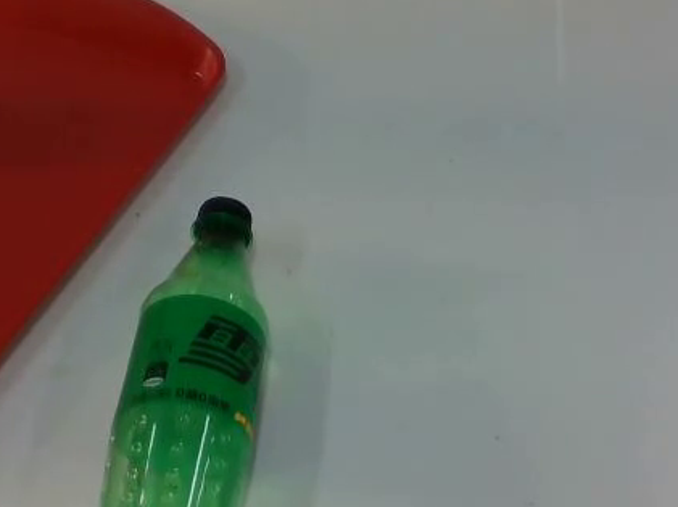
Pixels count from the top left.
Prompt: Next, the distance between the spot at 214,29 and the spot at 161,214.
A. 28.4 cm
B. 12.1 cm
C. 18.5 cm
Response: C

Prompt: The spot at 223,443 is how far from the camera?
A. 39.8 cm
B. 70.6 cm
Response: A

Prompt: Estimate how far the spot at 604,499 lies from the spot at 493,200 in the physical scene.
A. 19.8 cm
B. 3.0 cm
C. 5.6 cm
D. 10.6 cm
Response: A

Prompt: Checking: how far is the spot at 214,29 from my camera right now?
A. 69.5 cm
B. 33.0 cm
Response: A

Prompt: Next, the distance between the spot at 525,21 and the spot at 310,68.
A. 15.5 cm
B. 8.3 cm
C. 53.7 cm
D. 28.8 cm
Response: A

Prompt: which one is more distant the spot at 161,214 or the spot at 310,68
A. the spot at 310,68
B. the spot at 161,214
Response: A

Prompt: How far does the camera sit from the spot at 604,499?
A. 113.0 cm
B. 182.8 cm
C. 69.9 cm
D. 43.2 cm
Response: D

